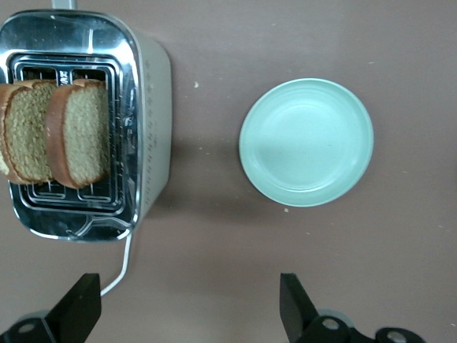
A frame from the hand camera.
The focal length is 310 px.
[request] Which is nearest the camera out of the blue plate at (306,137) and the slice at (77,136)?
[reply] slice
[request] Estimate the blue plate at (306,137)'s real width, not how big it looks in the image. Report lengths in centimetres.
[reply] 19.9
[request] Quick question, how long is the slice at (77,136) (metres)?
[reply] 0.104
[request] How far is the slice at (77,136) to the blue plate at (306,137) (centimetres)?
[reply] 33.4
